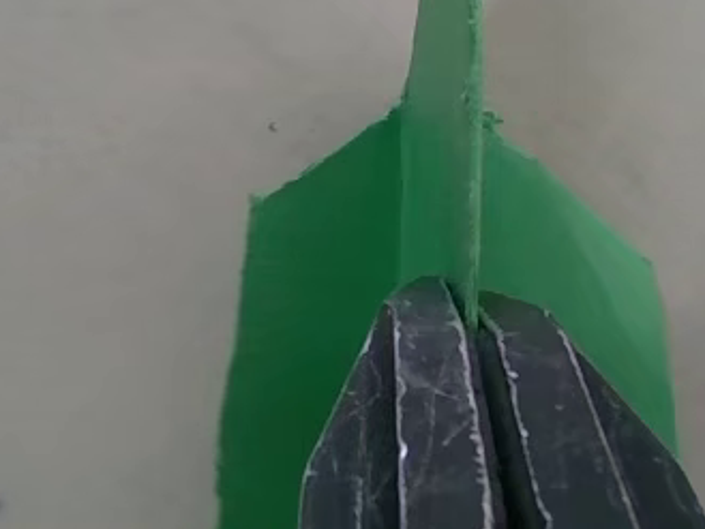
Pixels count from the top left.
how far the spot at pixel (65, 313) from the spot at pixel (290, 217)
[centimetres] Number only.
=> 4.0
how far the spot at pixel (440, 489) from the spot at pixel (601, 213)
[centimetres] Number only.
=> 8.0
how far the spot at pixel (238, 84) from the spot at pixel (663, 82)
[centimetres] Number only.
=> 7.2
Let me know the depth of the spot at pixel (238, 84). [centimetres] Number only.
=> 14.7
